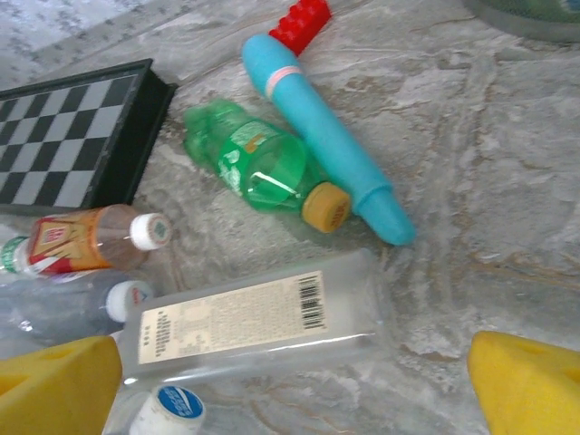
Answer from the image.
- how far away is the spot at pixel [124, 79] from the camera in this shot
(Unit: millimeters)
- I'd say 392mm.
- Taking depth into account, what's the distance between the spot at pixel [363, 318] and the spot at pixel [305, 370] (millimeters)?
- It comes to 78mm.
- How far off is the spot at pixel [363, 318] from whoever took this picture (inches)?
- Depth: 7in.
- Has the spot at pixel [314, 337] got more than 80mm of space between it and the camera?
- yes
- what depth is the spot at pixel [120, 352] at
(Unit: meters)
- Approximately 0.23m.
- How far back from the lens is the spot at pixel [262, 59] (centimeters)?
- 30cm, roughly.
